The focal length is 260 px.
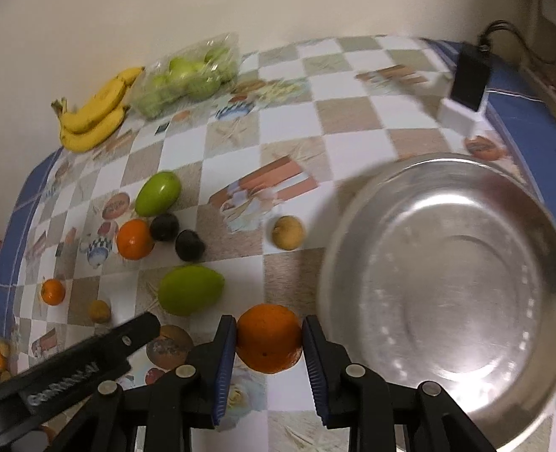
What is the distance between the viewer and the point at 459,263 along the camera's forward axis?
0.166 meters

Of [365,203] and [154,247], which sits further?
[154,247]

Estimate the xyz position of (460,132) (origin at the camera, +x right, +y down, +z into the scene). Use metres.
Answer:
(0.199, -0.109, 0.219)

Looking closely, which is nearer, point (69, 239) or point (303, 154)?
point (303, 154)

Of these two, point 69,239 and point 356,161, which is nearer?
point 356,161

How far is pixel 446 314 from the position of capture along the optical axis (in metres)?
0.153

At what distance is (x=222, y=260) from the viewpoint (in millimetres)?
215

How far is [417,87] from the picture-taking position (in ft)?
0.864

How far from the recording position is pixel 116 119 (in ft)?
1.216

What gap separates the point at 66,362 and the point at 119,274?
196 mm

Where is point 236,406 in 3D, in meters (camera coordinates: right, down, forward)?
(-0.030, 0.133, 0.156)

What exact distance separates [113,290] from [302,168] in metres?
0.233

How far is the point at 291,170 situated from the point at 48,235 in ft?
1.377

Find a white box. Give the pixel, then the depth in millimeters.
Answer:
[461, 116], 203 millimeters

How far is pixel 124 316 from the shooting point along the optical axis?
213 mm

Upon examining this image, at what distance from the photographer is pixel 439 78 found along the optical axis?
0.266m

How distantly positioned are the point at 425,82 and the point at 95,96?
0.557m

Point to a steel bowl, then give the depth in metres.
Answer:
(448, 287), 0.161 metres

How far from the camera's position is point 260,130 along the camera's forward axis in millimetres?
274
